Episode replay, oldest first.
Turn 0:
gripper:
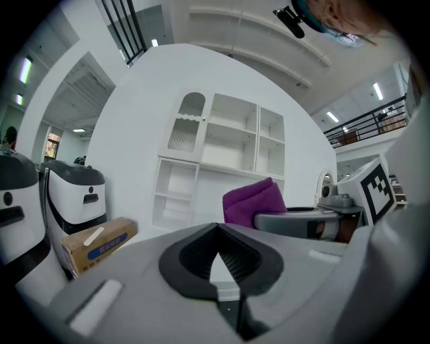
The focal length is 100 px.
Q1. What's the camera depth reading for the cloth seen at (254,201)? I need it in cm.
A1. 12.8 centimetres

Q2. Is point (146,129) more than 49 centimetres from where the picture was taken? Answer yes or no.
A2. Yes

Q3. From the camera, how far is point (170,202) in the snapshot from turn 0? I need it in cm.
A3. 85.4 centimetres

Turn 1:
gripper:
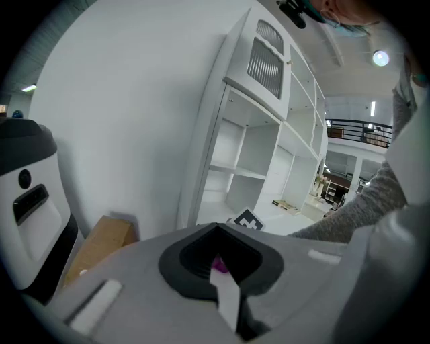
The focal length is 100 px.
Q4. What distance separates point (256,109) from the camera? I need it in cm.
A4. 31.0 centimetres

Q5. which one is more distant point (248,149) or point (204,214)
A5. Point (248,149)

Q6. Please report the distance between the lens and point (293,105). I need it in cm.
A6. 57.4 centimetres

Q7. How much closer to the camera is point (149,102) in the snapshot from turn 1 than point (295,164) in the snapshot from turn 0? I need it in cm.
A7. 70.8 centimetres

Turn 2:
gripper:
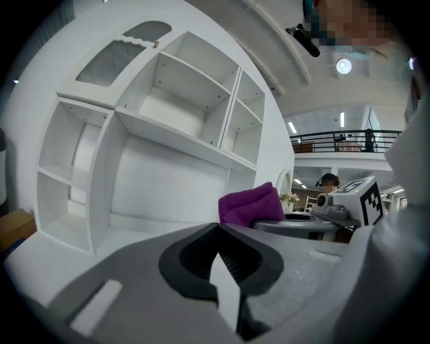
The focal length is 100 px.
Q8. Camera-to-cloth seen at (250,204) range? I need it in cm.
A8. 11.5 centimetres

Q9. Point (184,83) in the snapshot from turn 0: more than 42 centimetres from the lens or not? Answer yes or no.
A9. Yes

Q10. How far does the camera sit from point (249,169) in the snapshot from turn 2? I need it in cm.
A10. 58.8 centimetres

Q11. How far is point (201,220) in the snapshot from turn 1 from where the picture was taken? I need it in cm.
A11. 40.3 centimetres

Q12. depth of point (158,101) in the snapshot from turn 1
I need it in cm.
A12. 36.5 centimetres

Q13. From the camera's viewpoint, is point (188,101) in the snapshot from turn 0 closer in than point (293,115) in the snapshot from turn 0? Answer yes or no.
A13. Yes

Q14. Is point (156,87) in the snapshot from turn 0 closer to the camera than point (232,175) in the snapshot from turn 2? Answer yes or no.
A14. No

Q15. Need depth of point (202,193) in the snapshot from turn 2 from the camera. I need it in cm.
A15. 66.9 centimetres

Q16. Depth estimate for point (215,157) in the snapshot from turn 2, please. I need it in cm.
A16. 50.7 centimetres

